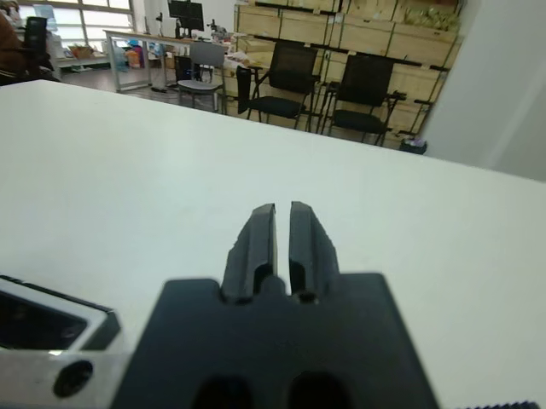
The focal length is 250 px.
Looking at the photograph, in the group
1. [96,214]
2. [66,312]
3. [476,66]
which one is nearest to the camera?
[66,312]

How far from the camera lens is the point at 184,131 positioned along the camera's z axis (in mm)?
525

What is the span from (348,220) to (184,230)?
0.197 metres

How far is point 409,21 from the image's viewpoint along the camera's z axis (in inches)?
97.46

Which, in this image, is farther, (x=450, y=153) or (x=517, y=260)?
(x=450, y=153)

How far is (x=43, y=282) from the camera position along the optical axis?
189 mm

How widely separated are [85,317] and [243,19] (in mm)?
3572

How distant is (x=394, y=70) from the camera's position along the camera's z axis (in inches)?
99.73

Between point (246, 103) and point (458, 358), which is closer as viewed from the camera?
point (458, 358)

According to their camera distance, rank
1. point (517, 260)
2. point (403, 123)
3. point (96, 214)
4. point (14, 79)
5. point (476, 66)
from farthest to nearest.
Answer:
1. point (403, 123)
2. point (476, 66)
3. point (14, 79)
4. point (517, 260)
5. point (96, 214)

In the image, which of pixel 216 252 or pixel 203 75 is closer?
pixel 216 252

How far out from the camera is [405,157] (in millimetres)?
580

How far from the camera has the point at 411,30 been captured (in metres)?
2.379

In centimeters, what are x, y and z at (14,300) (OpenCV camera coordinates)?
(-16.8, 5.1, 15.3)

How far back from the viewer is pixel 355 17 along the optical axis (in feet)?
8.125

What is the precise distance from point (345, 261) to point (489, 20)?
3.040m

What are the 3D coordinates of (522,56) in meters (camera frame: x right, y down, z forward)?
(1.944, -1.310, 1.950)

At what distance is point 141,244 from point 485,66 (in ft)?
9.961

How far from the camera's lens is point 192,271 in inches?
8.64

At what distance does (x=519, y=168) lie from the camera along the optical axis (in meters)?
2.137

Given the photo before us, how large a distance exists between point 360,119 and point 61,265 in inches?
101.53

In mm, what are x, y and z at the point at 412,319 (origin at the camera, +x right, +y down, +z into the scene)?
(109, 84, 211)

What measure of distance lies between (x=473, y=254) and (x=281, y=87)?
9.284 feet
